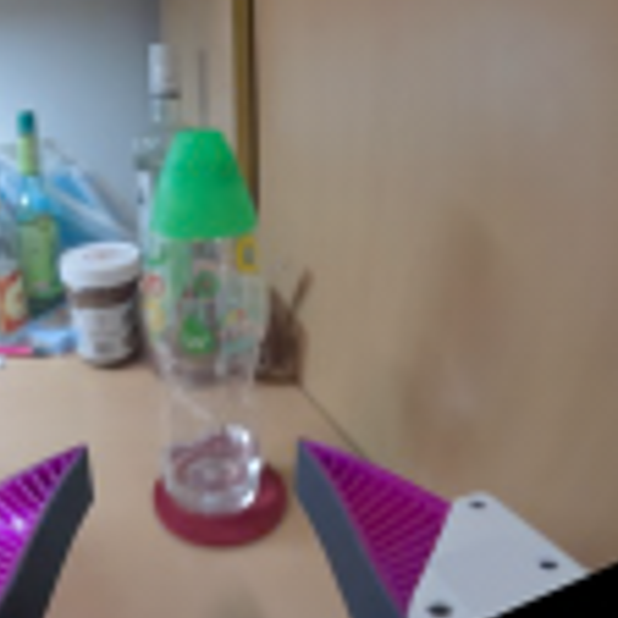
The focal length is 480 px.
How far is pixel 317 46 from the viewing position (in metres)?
0.32

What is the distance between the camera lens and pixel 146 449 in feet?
1.14

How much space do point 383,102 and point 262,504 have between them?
0.886 feet

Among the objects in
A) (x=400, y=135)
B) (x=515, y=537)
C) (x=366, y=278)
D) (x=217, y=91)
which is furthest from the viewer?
(x=217, y=91)

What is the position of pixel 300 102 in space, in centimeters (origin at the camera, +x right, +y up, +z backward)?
(-0.1, 16.0, -35.5)

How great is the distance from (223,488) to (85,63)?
67.7 centimetres

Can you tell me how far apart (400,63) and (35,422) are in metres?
0.39

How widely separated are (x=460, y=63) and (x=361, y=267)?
0.518ft

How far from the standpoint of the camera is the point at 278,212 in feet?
1.39

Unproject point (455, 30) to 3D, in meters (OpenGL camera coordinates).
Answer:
(0.084, 0.138, -0.213)

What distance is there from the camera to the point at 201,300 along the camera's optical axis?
0.727ft

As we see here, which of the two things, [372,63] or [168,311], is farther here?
[372,63]

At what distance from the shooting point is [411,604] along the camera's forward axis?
78 mm

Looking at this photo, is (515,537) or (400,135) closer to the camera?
(515,537)

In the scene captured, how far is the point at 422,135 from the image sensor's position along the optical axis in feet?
0.84

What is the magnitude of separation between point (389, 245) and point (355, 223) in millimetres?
36

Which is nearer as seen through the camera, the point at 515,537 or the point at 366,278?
the point at 515,537

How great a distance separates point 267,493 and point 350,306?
0.14 m

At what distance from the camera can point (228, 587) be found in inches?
9.85

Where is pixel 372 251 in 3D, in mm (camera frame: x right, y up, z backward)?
(43, 38, -320)

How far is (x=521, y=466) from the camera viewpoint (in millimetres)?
232

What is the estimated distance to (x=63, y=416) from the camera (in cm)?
36.7

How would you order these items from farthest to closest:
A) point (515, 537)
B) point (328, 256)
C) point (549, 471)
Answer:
point (328, 256)
point (549, 471)
point (515, 537)
